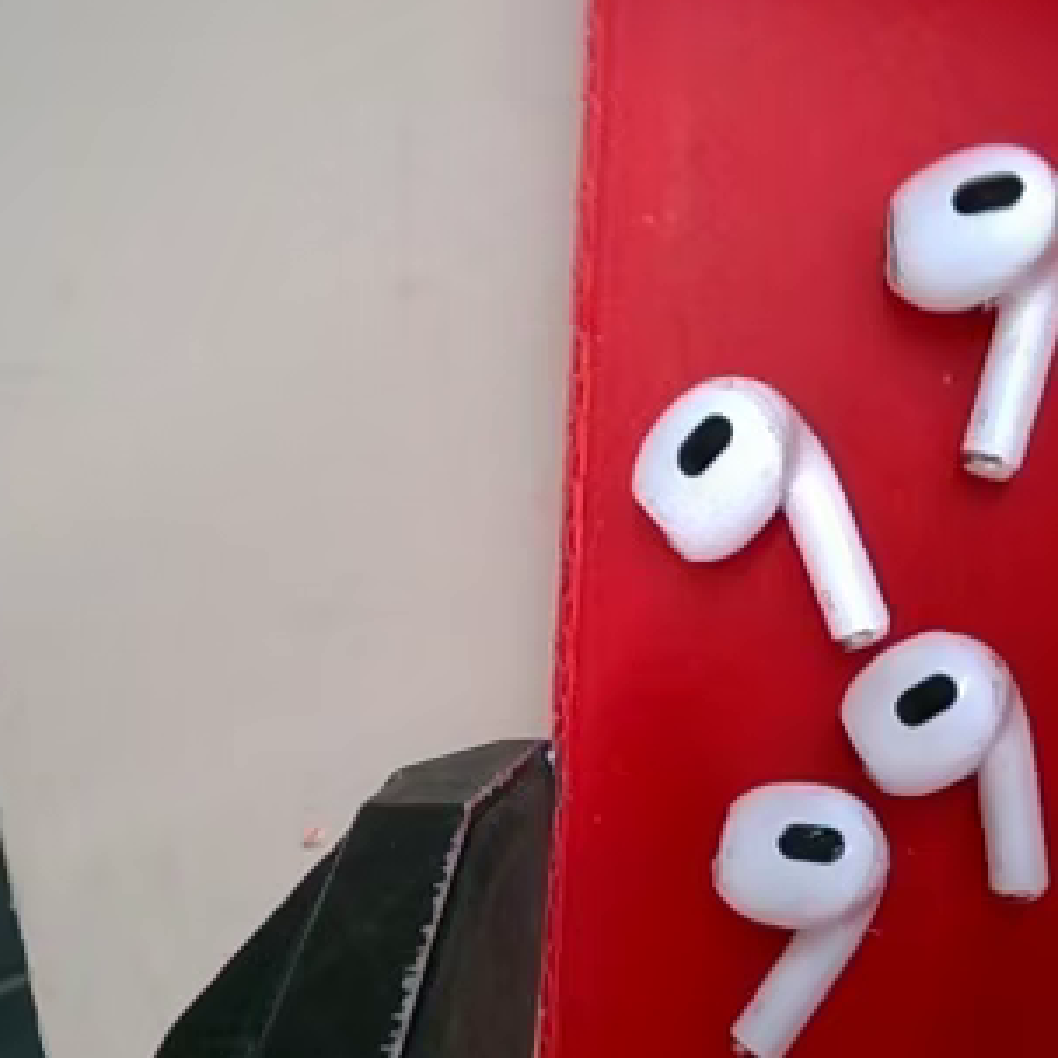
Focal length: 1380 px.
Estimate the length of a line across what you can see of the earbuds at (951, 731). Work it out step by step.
Actual size ≈ 2.6 cm
Edge pixels: (876, 656), (1041, 821)
Apparent size = √((1041 − 876)² + (821 − 656)²) = 233 px
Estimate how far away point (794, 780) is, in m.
0.149
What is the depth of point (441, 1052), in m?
0.067
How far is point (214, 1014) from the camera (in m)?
0.068
